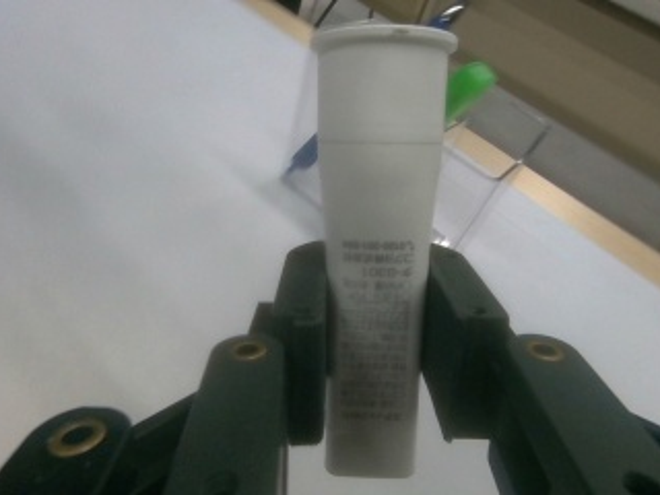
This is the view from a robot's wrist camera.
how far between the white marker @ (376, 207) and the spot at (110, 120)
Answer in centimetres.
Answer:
28.3
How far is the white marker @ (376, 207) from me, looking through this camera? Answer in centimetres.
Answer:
7.7
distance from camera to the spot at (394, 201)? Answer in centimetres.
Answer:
7.7
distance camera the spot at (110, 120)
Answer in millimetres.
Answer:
300
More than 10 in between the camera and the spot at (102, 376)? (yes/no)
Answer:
No
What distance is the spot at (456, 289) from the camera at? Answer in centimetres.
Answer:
7.9
